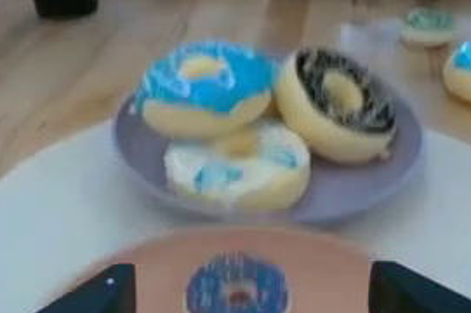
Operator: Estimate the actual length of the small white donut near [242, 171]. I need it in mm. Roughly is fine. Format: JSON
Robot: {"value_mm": 77}
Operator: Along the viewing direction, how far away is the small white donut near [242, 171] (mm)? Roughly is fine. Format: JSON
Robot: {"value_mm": 307}
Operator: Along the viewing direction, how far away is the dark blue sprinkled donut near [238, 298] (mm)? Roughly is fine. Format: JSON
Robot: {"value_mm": 253}
